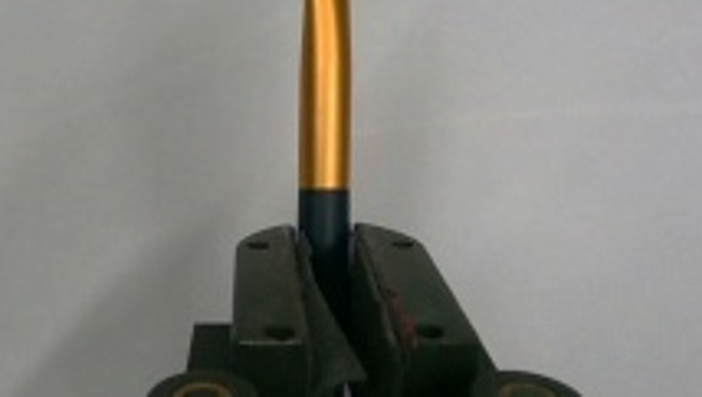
Tell me how far into the scene the spot at (41, 329) sits, measured from the camera. Give it in centimeters. Just the number.
=> 12.5
Please give distance of the thin brush located at (323, 70) from the spot at (418, 90). Give it in centimeters. Just the number.
=> 4.9
Could you estimate how far the spot at (585, 221) is from the camera (centimeters)? Just the number.
=> 14.6
Give me the range from the camera to the thin brush located at (323, 70). Give it in centimeters. Just the number.
=> 9.8
